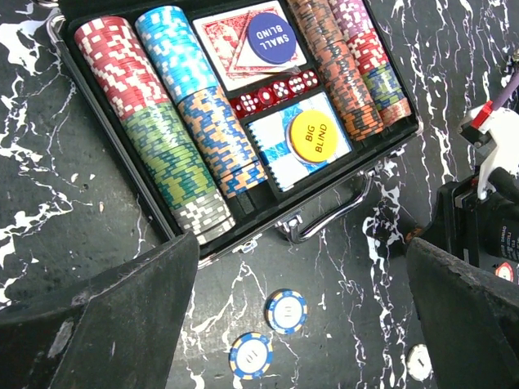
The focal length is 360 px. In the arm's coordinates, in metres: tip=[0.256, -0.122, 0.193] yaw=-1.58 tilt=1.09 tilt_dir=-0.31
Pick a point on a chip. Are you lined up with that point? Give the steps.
Chip: at (252, 346)
Going straight down, the gripper lands at: (211, 244)
Error right in the picture ≈ 0.049 m
Error up in the picture ≈ -0.091 m
Picture right, in the arm's axes = (cos(yaw), sin(yaw)) = (cos(-1.58), sin(-1.58)) = (-0.009, -1.000)
Picture up, in the arm's axes = (-sin(yaw), cos(yaw)) = (1.000, -0.009)
Move = error right × picture right + error up × picture up = 0.049 × (-0.009, -1.000) + (-0.091) × (1.000, -0.009) = (-0.091, -0.048) m
New position = tip + move = (0.256, -0.122) + (-0.091, -0.048) = (0.165, -0.170) m
Length of the move = √((-0.091)² + (-0.048)²) = 0.103 m
Lined up (within 0.02 m)? 0.103 ≥ 0.02, so no
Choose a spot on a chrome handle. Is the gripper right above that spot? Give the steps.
Chrome handle: at (288, 226)
Going straight down, the gripper lands at: (211, 244)
Error right in the picture ≈ 0.070 m
Error up in the picture ≈ 0.016 m
Picture right, in the arm's axes = (cos(yaw), sin(yaw)) = (cos(-1.58), sin(-1.58)) = (-0.009, -1.000)
Picture up, in the arm's axes = (-sin(yaw), cos(yaw)) = (1.000, -0.009)
Move = error right × picture right + error up × picture up = 0.070 × (-0.009, -1.000) + 0.016 × (1.000, -0.009) = (0.015, -0.070) m
New position = tip + move = (0.256, -0.122) + (0.015, -0.070) = (0.271, -0.192) m
Length of the move = √(0.015² + (-0.070)²) = 0.072 m
Lined up (within 0.02 m)? 0.072 ≥ 0.02, so no
